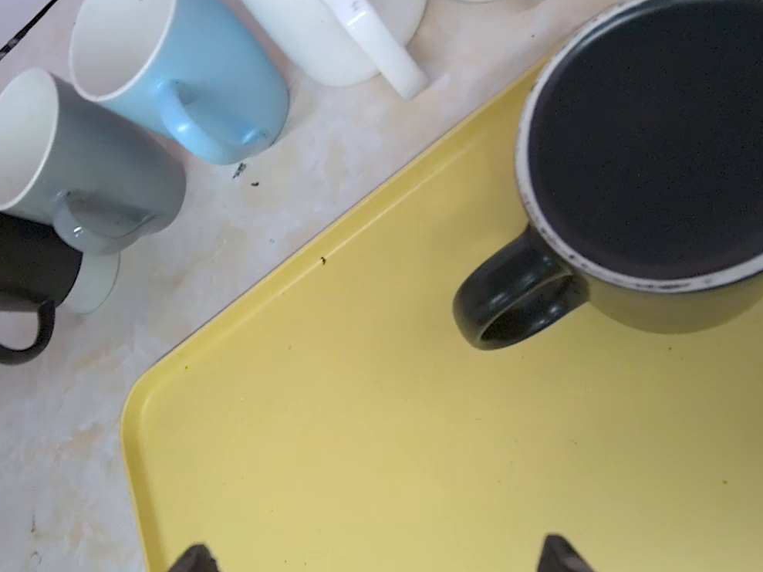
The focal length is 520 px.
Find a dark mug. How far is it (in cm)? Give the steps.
Pixel: (688, 151)
Endpoints: (607, 11), (684, 294)
Apparent size = √((684 − 607)² + (294 − 11)²) = 293 px
True size ≈ 8.0 cm
Distance from the camera = focal length × true size ÷ apparent size = 520 × 8.0 ÷ 293 = 14.2 cm
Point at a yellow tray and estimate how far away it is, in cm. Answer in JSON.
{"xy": [456, 472], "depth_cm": 24.4}
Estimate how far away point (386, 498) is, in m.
0.258
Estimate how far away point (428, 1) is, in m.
0.304
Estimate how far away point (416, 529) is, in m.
0.248
